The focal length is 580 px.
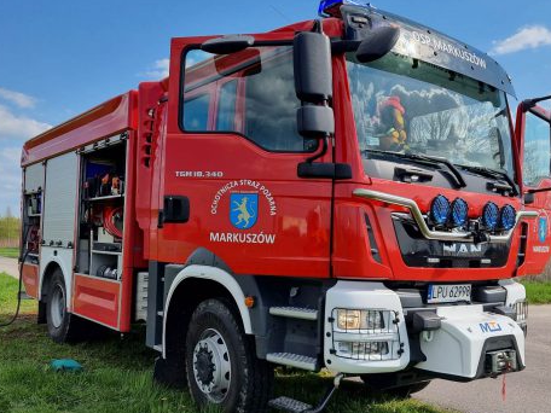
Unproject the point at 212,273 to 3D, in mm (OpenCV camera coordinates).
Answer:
(-474, 500, 4298)

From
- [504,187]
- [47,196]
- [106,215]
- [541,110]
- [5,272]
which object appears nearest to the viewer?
[504,187]

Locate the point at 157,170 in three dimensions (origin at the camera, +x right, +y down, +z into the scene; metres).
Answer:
(-1.06, -0.32, 5.20)

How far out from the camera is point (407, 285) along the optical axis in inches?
153

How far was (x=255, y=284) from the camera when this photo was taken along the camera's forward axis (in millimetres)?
4049

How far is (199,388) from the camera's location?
4.49 m

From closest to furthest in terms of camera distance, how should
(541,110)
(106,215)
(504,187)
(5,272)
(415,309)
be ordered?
1. (415,309)
2. (504,187)
3. (541,110)
4. (106,215)
5. (5,272)

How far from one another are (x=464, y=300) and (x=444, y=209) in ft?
2.67

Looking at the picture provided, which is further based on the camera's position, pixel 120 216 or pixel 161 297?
pixel 120 216

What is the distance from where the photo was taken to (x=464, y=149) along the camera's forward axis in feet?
14.9

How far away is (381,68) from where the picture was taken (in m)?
4.09

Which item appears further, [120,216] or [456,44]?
[120,216]

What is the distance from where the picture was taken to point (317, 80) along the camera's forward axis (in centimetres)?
353

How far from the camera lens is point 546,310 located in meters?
13.3

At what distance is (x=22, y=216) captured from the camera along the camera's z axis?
9.24m

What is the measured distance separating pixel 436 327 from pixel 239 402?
1.48m

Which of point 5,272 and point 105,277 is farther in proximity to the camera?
point 5,272

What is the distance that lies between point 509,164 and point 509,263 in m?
0.87

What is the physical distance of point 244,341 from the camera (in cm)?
414

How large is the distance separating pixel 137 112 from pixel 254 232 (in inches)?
92.1

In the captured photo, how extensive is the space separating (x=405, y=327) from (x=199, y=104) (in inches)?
91.6

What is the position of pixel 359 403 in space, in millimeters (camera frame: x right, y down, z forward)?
(716, 1685, 4904)

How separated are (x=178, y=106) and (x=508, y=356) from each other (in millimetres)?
3066
